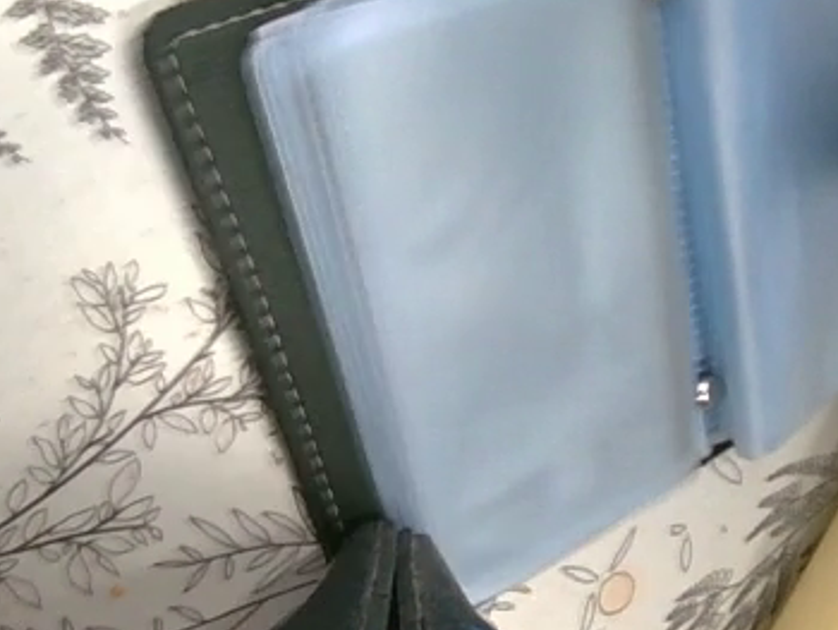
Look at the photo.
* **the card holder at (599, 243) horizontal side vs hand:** right
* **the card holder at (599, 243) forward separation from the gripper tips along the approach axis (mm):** 36
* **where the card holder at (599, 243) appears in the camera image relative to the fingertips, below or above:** above
